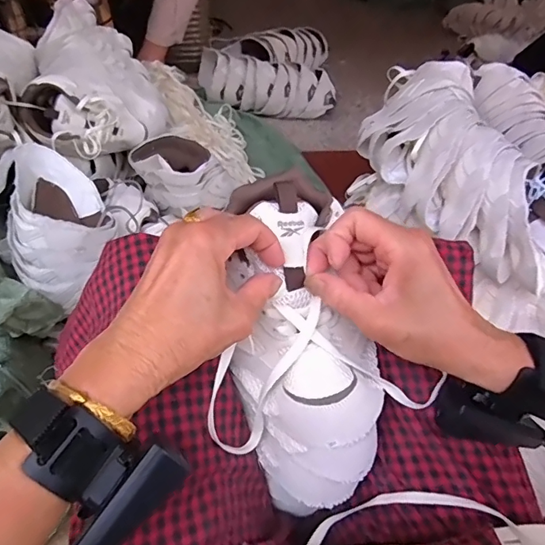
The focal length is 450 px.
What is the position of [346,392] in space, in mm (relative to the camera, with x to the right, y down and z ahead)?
(51, 83, 325)

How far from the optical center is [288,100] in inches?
49.04

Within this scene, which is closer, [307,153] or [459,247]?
[459,247]

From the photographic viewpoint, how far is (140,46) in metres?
1.262

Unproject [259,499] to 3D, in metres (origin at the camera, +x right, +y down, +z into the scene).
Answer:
(-0.011, 0.179, 0.371)

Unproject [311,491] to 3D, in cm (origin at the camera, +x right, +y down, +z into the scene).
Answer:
(2.9, 16.5, 35.7)

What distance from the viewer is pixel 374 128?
76.8 cm

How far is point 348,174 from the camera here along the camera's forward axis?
108.0 cm

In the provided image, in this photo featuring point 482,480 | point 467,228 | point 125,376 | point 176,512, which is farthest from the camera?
point 467,228

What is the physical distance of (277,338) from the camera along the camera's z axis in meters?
0.340

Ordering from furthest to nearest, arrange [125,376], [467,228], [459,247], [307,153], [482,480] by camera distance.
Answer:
[307,153]
[467,228]
[459,247]
[482,480]
[125,376]

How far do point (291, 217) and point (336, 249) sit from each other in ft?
0.143

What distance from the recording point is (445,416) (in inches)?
13.85

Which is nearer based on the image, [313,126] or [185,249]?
[185,249]

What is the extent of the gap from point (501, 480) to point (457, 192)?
462 mm

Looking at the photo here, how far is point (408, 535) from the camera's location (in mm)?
347

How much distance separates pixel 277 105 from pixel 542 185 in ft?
2.386

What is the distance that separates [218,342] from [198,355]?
1.4 cm

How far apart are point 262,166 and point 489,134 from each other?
0.546 meters

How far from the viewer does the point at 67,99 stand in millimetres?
739

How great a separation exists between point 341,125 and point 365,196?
49.2cm

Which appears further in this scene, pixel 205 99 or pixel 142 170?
pixel 205 99

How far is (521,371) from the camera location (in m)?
0.300
